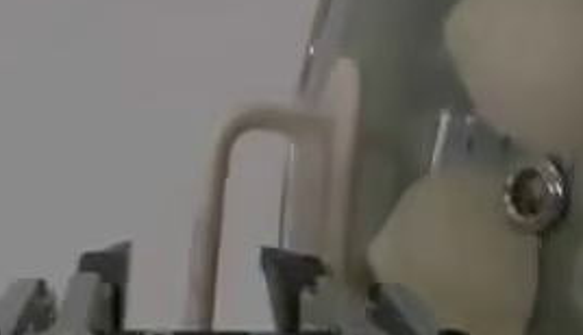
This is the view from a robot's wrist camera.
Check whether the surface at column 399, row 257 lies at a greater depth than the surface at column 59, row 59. No
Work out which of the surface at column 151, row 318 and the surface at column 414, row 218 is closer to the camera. The surface at column 414, row 218
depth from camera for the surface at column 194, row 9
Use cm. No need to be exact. 49 cm
